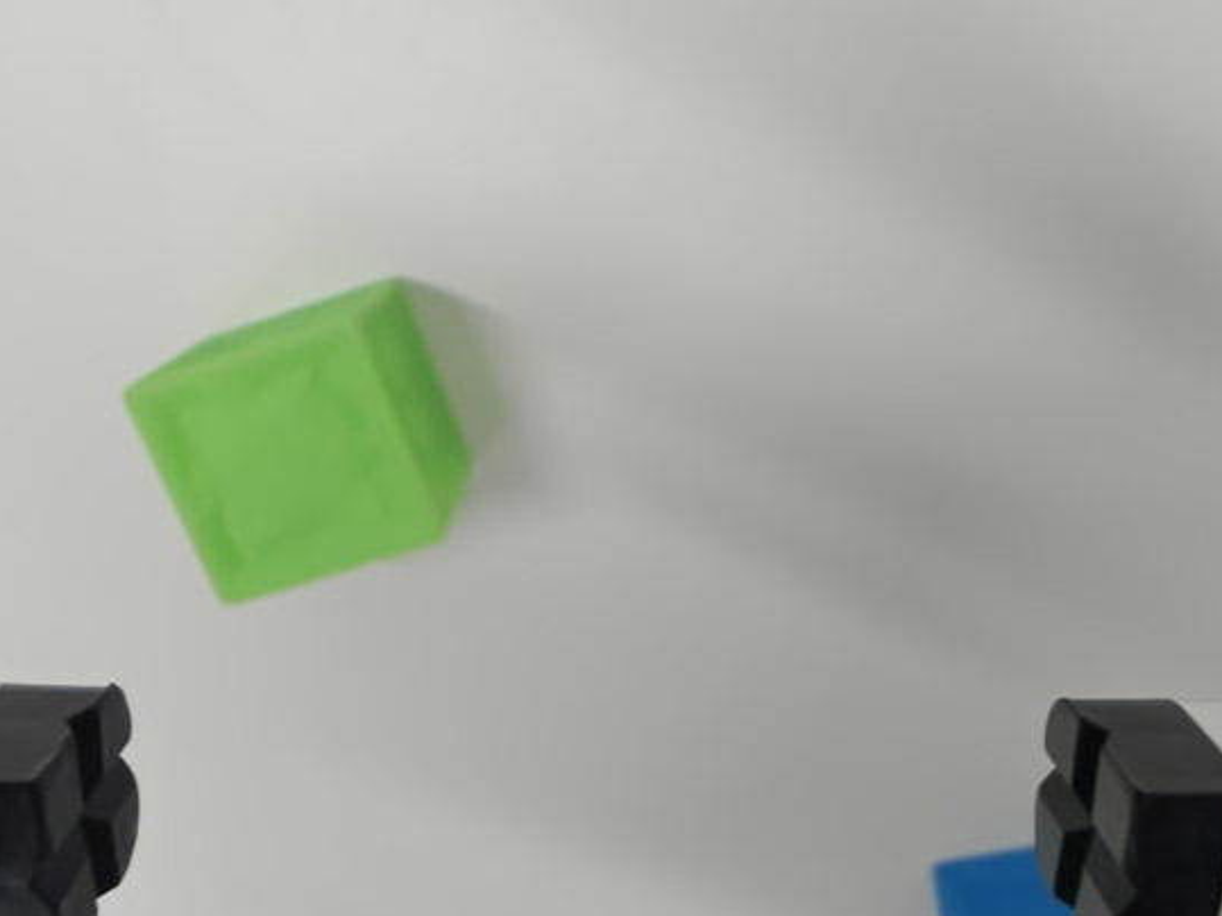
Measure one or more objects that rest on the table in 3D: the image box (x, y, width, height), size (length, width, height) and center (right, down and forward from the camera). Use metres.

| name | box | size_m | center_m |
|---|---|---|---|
| green cube | [125, 279, 344, 324] | [0.057, 0.057, 0.051] | [-0.070, -0.008, 0.277] |

